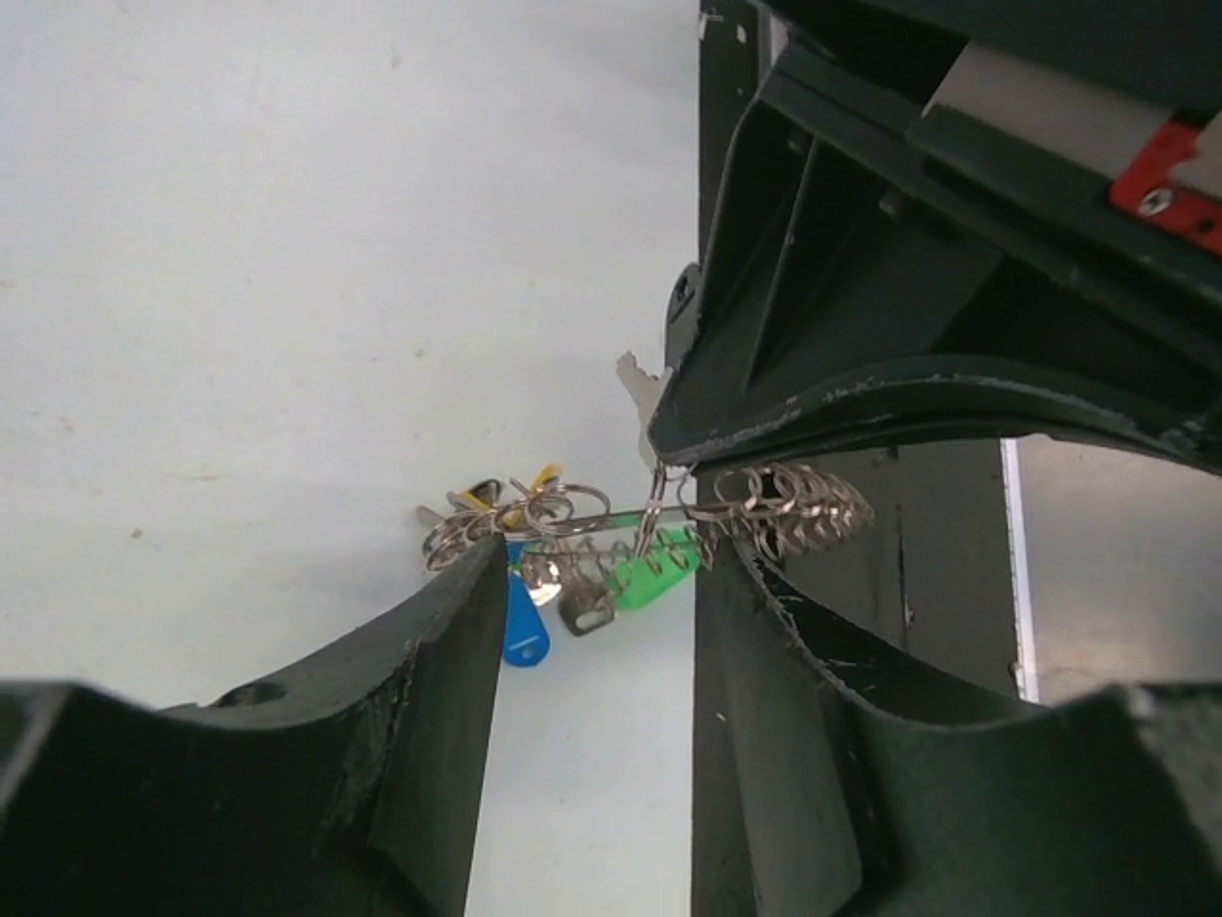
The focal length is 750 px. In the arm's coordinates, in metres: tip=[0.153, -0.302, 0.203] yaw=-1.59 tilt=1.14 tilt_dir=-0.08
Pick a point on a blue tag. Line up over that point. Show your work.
Blue tag: at (526, 621)
Spot straight below the gripper: (557, 610)
Error right in the picture ~ -0.014 m
Error up in the picture ~ -0.005 m
Picture right, in the arm's axes = (cos(yaw), sin(yaw)) = (cos(-1.59), sin(-1.59)) = (-0.019, -1.000)
Picture up, in the arm's axes = (-sin(yaw), cos(yaw)) = (1.000, -0.019)
Move = error right * picture right + error up * picture up = -0.014 * (-0.019, -1.000) + (-0.005) * (1.000, -0.019) = (-0.005, 0.014) m
Goal = tip + move = (0.153, -0.302) + (-0.005, 0.014) = (0.148, -0.288) m
Distance to move = sqrt((-0.005)**2 + 0.014**2) = 0.015 m
Lined up to begin with (within 0.02 m)? 0.015 < 0.02, so yes
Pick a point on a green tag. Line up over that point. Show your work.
Green tag: at (650, 568)
Spot straight below the gripper: (557, 610)
Error right in the picture ~ 0.042 m
Error up in the picture ~ 0.020 m
Picture right, in the arm's axes = (cos(yaw), sin(yaw)) = (cos(-1.59), sin(-1.59)) = (-0.019, -1.000)
Picture up, in the arm's axes = (-sin(yaw), cos(yaw)) = (1.000, -0.019)
Move = error right * picture right + error up * picture up = 0.042 * (-0.019, -1.000) + 0.020 * (1.000, -0.019) = (0.019, -0.042) m
Goal = tip + move = (0.153, -0.302) + (0.019, -0.042) = (0.172, -0.344) m
Distance to move = sqrt(0.019**2 + (-0.042)**2) = 0.046 m
Lined up to begin with (within 0.02 m)? 0.046 >= 0.02, so no
